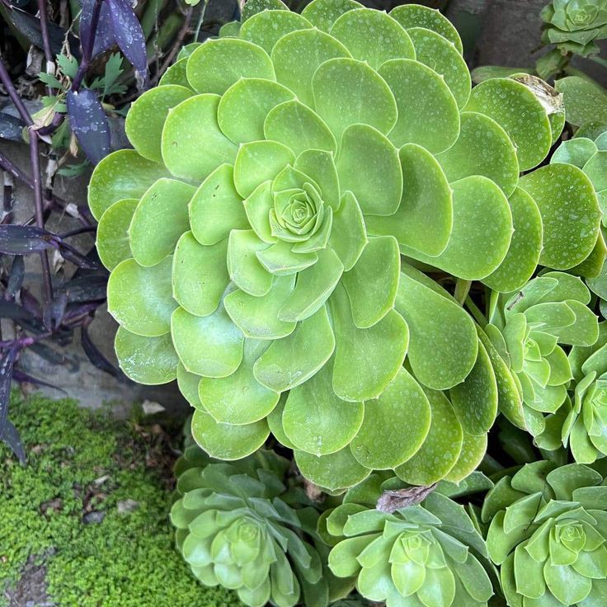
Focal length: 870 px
Operator: What gripper opening do I need for the green succulent leaf located at (435, 332)? Use a full sentence.
Robot: The width across the green succulent leaf located at (435, 332) works out to 1.6 inches.
Operator: how wide would u say the purple leaf located at (89, 124) is
Use a full sentence.
Robot: To fit around the purple leaf located at (89, 124), the fingers should spread 1.1 inches.
Operator: The purple leaf located at (89, 124) is how far from the camera? Use a full sentence.
Robot: Looking through the camera, the purple leaf located at (89, 124) is about 25.2 inches away.
Operator: Real size comparison: the large green succulent rosette located at (409, 552) versus the small succulent rosette located at (540, 344). Which is bigger? Use a full sentence.
Robot: Size-wise, of the large green succulent rosette located at (409, 552) and the small succulent rosette located at (540, 344), the bigger one is the large green succulent rosette.
